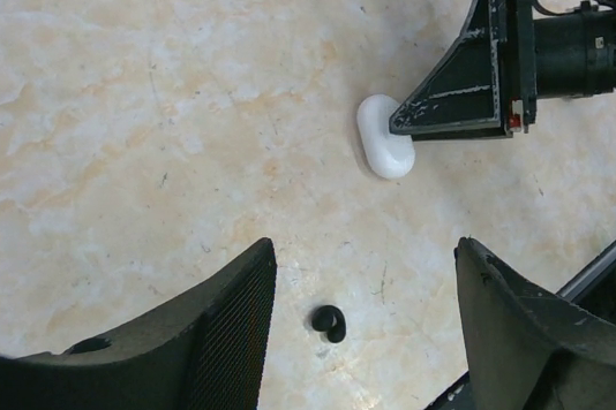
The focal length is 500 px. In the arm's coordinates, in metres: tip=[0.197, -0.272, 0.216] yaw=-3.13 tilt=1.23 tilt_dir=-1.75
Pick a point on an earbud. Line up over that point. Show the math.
Earbud: pixel (327, 318)
Going straight down, the gripper lands at: (222, 302)
Gap right in the picture ≈ 0.068 m
Gap up in the picture ≈ -0.009 m
Picture right, in the arm's axes = (cos(yaw), sin(yaw)) = (cos(-3.13), sin(-3.13)) = (-1.000, -0.012)
Picture up, in the arm's axes = (-sin(yaw), cos(yaw)) = (0.012, -1.000)
Move = gap right × picture right + gap up × picture up = 0.068 × (-1.000, -0.012) + (-0.009) × (0.012, -1.000) = (-0.068, 0.008) m
Goal = tip + move = (0.197, -0.272) + (-0.068, 0.008) = (0.129, -0.264) m
Distance to move = √((-0.068)² + 0.008²) = 0.068 m
Lined up already (within 0.02 m)? 0.068 ≥ 0.02, so no
